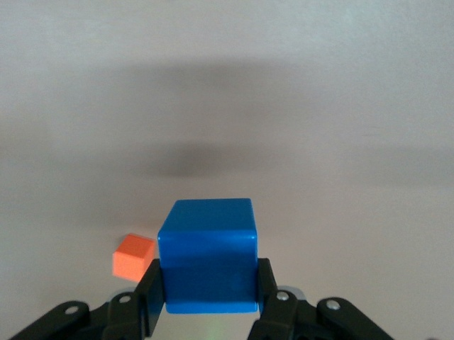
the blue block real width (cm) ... 5
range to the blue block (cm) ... 13
